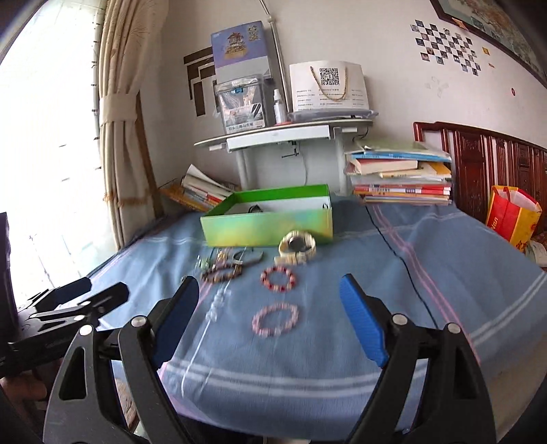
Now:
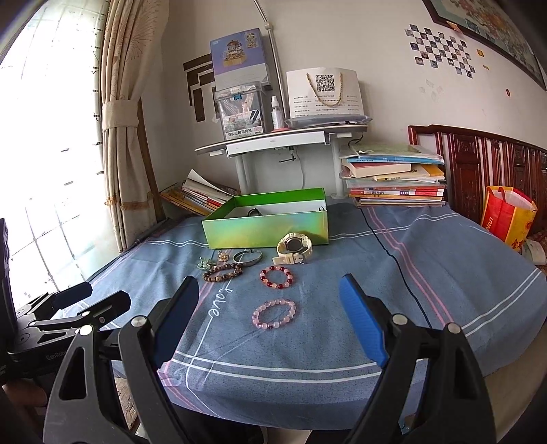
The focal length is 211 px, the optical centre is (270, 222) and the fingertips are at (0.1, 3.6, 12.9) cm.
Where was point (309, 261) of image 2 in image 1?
[313, 262]
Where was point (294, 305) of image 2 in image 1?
[296, 309]
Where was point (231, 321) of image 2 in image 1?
[230, 326]
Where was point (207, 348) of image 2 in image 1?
[203, 355]
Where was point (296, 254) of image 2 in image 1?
[299, 254]
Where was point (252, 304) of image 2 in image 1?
[252, 308]
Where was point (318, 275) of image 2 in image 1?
[322, 277]
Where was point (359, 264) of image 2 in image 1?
[365, 266]
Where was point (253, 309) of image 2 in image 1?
[253, 314]
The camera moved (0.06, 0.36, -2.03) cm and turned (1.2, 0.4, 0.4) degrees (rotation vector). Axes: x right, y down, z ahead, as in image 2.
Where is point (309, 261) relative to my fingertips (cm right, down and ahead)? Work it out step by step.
In image 1: (313, 262)
Lens distortion: small
Without the rotation = (313, 262) rotated by (-1.2, -0.4, -0.4) degrees = (312, 266)
Disparity in y = 266 - 261 = 5 px, too small to triangulate
Depth by eye: about 37.7 cm
Right of the camera: about 7.2 cm
Down from the camera: about 7.3 cm
Offset = (right, down, depth) - fingertips = (7.2, 7.3, 37.7) - (0.1, 3.6, 12.9) = (7.1, 3.7, 24.8) cm
Between the fingers? no
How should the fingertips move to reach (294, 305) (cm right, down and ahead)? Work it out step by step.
In image 1: (296, 309)
Lens distortion: small
Without the rotation = (296, 309) rotated by (-1.2, -0.4, -0.4) degrees = (295, 314)
Disparity in y = 314 - 305 = 9 px, too small to triangulate
Depth by eye: about 27.6 cm
Right of the camera: about 3.3 cm
Down from the camera: about 11.6 cm
Offset = (right, down, depth) - fingertips = (3.3, 11.6, 27.6) - (0.1, 3.6, 12.9) = (3.2, 8.0, 14.7) cm
Between the fingers? no
